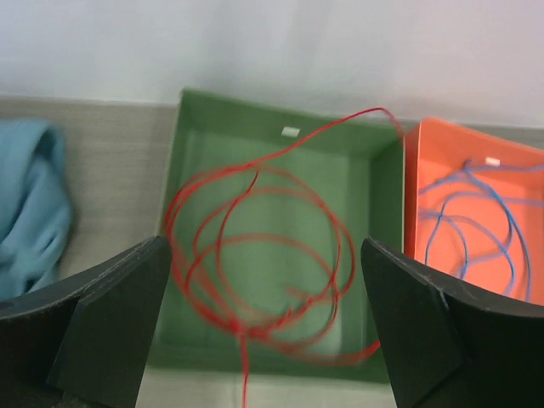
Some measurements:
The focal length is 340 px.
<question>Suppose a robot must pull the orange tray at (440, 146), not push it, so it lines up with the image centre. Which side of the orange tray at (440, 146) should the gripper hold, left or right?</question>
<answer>left</answer>
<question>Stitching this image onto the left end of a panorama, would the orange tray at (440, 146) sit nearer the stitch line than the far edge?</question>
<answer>yes</answer>
